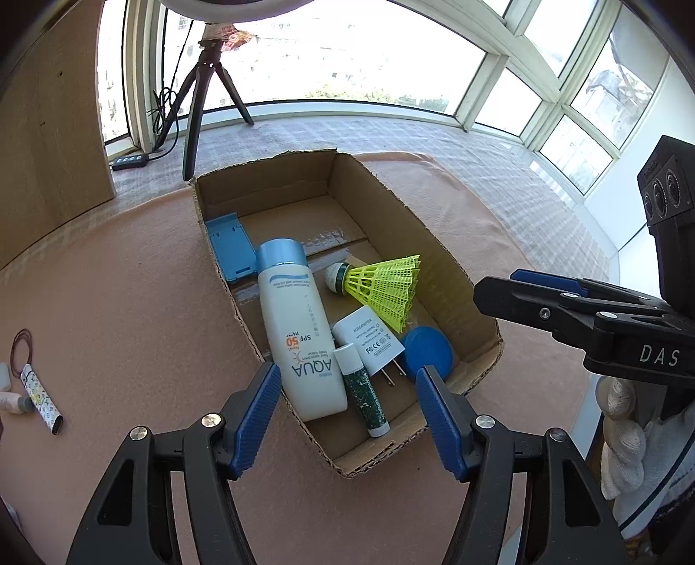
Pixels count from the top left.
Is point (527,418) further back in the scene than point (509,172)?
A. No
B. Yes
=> A.
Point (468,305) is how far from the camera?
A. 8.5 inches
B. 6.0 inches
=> A.
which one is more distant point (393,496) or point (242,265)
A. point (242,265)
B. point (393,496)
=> A.
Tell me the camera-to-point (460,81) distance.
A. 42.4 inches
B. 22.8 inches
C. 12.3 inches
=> B.
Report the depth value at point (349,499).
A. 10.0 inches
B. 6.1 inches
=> B.
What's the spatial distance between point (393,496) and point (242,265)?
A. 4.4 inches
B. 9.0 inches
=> B.
